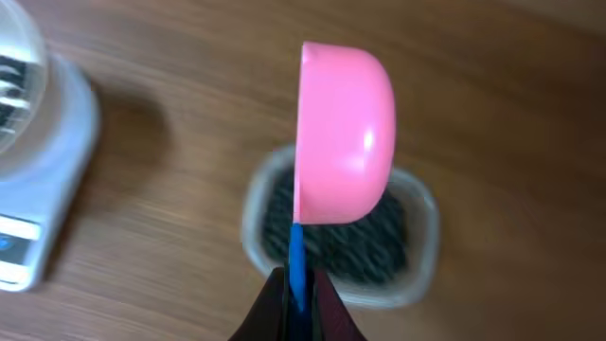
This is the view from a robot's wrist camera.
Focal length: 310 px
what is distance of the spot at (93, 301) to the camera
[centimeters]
Roughly 28.6 cm.

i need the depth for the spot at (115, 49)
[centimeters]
Roughly 33.5 cm.

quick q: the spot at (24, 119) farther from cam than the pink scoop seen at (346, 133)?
Yep.

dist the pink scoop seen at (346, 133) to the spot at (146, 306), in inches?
Roughly 11.4 in.

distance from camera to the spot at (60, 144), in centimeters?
Roughly 27.4 cm.

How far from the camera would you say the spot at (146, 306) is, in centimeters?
Roughly 29.1 cm.

